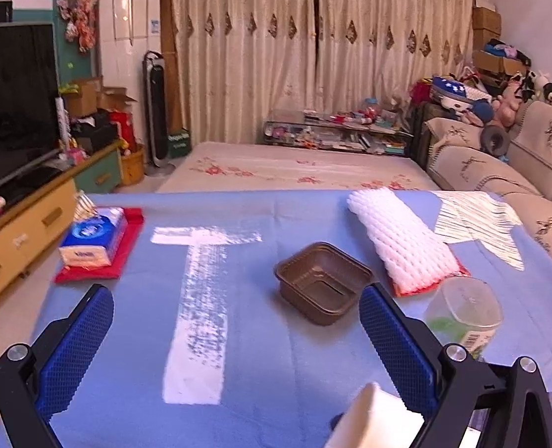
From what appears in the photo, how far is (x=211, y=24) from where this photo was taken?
2.233 m

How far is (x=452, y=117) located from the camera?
1918 mm

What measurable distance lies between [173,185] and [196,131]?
47.63 inches

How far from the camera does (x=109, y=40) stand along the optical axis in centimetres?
178.2

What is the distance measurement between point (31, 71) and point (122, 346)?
1839mm

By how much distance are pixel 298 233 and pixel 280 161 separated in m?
1.835

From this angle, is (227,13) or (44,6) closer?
(44,6)

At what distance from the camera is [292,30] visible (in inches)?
91.04

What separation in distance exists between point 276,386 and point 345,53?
2855mm

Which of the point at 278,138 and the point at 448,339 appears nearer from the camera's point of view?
the point at 448,339

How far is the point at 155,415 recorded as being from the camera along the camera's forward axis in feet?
0.512

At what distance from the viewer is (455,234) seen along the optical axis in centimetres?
35.5

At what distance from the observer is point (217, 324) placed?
23.1 cm

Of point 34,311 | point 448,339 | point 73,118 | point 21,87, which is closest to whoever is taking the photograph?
point 448,339

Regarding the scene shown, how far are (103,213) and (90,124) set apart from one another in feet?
5.677

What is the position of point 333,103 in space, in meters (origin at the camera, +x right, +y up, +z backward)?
(0.572, 1.123, -2.682)

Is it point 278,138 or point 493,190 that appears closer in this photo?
point 493,190

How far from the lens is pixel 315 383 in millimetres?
190

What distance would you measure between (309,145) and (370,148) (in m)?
0.513

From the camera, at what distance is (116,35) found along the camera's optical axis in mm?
1790

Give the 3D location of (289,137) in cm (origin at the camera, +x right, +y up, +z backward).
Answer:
(12.6, 71.5, -247.2)

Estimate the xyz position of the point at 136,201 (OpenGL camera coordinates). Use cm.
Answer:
(-17.3, 2.7, -35.0)

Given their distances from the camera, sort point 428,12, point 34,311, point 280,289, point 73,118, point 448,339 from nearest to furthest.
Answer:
point 448,339 → point 280,289 → point 34,311 → point 73,118 → point 428,12
